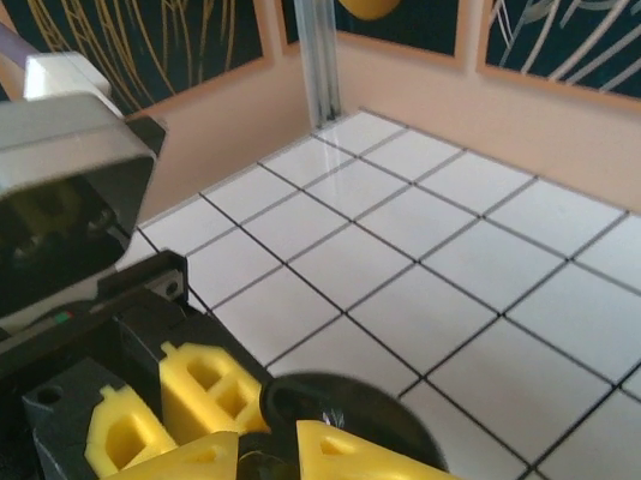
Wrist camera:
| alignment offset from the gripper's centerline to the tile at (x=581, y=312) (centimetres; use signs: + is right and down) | [28.2, 13.8] |
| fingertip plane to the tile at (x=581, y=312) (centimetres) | 28.9 |
